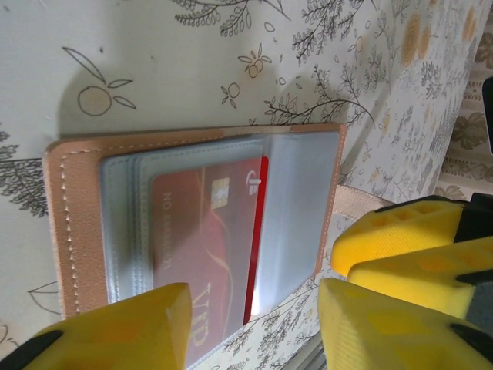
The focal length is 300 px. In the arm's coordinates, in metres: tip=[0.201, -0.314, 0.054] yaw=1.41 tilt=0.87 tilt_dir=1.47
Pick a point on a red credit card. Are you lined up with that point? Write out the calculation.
Red credit card: pixel (204, 247)
Going straight down, the gripper lands at: (196, 260)
Offset right in the picture ~ 0.003 m
Offset up in the picture ~ 0.004 m
Picture right, in the arm's axes = (cos(yaw), sin(yaw)) = (cos(1.41), sin(1.41)) = (0.160, 0.987)
Picture up, in the arm's axes = (-sin(yaw), cos(yaw)) = (-0.987, 0.160)
Move = offset right * picture right + offset up * picture up = 0.003 * (0.160, 0.987) + 0.004 * (-0.987, 0.160) = (-0.003, 0.004) m
Target = tip + move = (0.201, -0.314) + (-0.003, 0.004) = (0.198, -0.310) m
Distance to move = sqrt((-0.003)**2 + 0.004**2) = 0.005 m
Lined up (within 0.02 m)? 0.005 < 0.02, so yes
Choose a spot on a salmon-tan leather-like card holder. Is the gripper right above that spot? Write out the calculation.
Salmon-tan leather-like card holder: pixel (137, 200)
Going straight down, the gripper lands at: (196, 260)
Offset right in the picture ~ -0.017 m
Offset up in the picture ~ 0.031 m
Picture right, in the arm's axes = (cos(yaw), sin(yaw)) = (cos(1.41), sin(1.41)) = (0.160, 0.987)
Picture up, in the arm's axes = (-sin(yaw), cos(yaw)) = (-0.987, 0.160)
Move = offset right * picture right + offset up * picture up = -0.017 * (0.160, 0.987) + 0.031 * (-0.987, 0.160) = (-0.033, -0.012) m
Target = tip + move = (0.201, -0.314) + (-0.033, -0.012) = (0.168, -0.326) m
Distance to move = sqrt((-0.033)**2 + (-0.012)**2) = 0.035 m
Lined up (within 0.02 m)? 0.035 >= 0.02, so no
